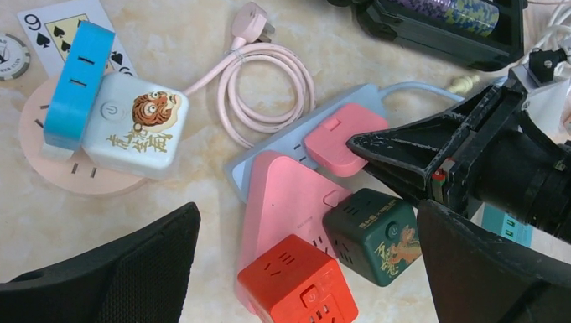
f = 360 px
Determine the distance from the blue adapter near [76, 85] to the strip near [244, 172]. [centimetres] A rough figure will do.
16 centimetres
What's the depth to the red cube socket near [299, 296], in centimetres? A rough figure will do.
24 centimetres
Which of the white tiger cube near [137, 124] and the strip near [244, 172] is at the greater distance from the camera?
the strip
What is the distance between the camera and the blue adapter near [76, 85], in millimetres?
184 millimetres
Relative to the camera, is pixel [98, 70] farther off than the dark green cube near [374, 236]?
no
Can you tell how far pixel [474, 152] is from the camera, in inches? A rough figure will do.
9 inches
